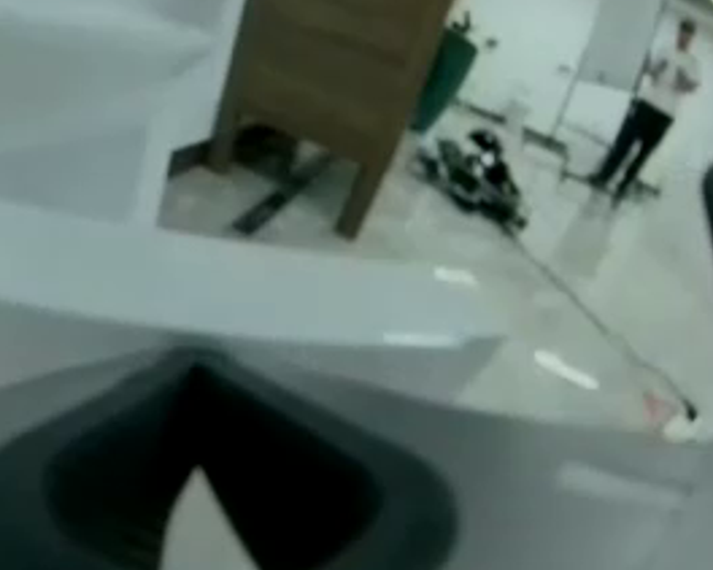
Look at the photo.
how about the point at <284, 233>, is it farther than 79 inches from the camera
Write 1 for yes and 0 for no.
Answer: 0
what depth is the point at <195, 22> at
Give it in inches. Leave out the unit.
Answer: 8.7
Ranking the point at <411, 144> and the point at <390, 12> by distance from the camera, which comes out farther?
Answer: point at <411, 144>
the point at <449, 44> vs the point at <284, 222>, which is further away
Answer: point at <449, 44>
Quick check: how far is the point at <284, 222> from the point at <284, 233>? Give it in inches. Leave out the unit.
Answer: 2.0
Depth of the point at <403, 55> from the viewer? Give it in inches. Leave out the unit.
Answer: 31.7
